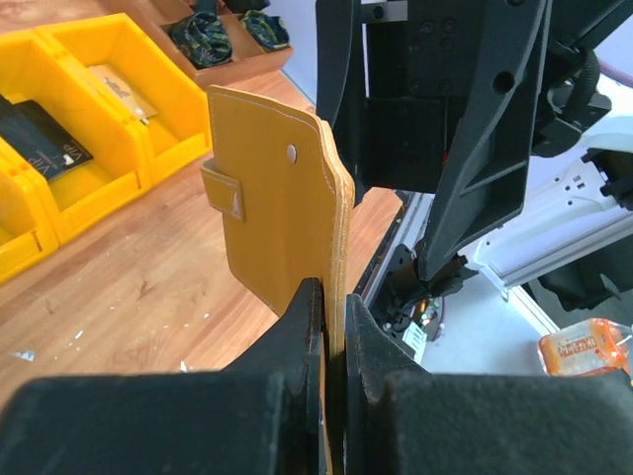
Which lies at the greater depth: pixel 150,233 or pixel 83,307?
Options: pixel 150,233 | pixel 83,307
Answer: pixel 150,233
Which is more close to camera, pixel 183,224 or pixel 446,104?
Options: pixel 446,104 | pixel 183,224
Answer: pixel 446,104
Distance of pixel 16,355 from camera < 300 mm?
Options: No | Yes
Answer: No
